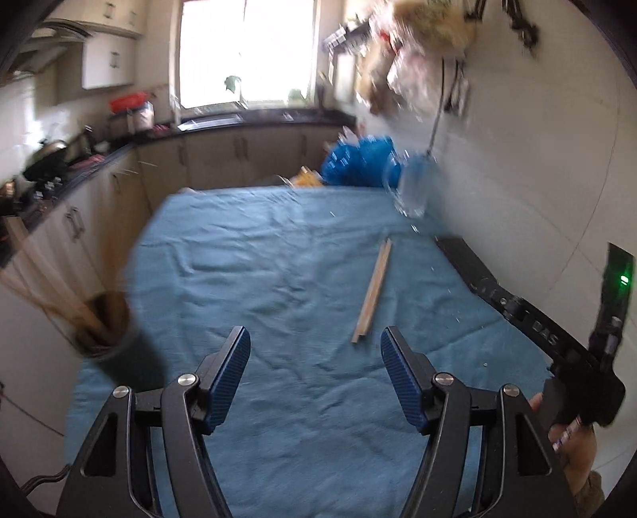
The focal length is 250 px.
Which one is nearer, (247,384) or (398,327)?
(247,384)

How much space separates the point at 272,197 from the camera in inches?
22.58

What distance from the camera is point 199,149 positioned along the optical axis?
1.270 meters

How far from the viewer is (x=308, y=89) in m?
1.625

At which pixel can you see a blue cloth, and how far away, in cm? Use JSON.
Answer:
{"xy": [259, 259], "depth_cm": 39.5}

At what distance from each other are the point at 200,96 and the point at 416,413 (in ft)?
7.538

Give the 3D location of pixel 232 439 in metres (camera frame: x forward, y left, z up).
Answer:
(0.185, 0.081, -0.168)

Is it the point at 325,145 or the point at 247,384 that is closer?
the point at 247,384

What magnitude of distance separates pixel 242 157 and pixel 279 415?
4.889 feet

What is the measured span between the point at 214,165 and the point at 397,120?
1.107 metres

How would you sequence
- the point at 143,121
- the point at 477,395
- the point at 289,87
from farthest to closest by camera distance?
the point at 289,87 → the point at 143,121 → the point at 477,395

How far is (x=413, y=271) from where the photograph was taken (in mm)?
405

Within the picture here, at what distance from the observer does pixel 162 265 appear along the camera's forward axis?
0.363 meters

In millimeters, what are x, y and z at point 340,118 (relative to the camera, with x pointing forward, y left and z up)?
(1427, -165, 996)

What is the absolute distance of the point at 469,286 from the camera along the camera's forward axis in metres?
0.381

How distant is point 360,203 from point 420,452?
54.0cm

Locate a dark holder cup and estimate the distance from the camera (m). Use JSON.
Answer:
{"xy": [110, 324], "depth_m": 0.180}

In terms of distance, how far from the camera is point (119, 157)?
954mm

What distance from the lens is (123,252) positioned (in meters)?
1.102
